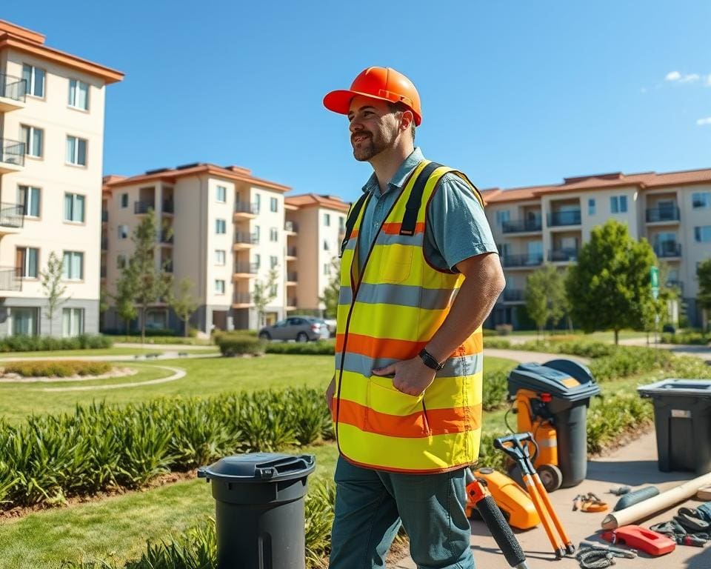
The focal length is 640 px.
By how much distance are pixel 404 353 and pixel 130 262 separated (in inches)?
1667

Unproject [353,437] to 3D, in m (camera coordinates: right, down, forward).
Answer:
(-0.01, 0.60, 2.51)

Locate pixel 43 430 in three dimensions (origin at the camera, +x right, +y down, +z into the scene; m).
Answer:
(-2.79, 1.30, 5.76)

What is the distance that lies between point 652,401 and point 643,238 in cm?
2249

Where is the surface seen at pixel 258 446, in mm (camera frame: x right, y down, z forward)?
(-1111, 1859, 7398)

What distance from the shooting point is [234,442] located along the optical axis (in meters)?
7.07

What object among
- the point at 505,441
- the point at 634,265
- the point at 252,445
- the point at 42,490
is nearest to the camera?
the point at 505,441

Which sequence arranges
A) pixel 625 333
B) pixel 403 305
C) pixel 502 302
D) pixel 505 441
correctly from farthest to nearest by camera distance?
1. pixel 502 302
2. pixel 625 333
3. pixel 505 441
4. pixel 403 305

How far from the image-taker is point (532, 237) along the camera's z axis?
62.9m

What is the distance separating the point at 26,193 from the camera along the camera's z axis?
3297 centimetres

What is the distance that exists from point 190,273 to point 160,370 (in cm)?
3458

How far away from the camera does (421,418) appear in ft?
7.66

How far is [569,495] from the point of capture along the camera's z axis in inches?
229

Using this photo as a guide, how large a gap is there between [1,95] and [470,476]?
3483cm

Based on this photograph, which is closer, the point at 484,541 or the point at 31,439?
the point at 484,541

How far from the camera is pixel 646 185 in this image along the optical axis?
188ft

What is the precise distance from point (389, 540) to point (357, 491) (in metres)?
0.27

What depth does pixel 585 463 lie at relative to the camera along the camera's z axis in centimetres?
614

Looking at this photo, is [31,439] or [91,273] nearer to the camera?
[31,439]

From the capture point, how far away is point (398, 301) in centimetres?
243

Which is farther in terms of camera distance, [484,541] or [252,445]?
[252,445]

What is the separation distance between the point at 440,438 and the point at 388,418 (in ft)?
0.66

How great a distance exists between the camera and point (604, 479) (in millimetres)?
6453
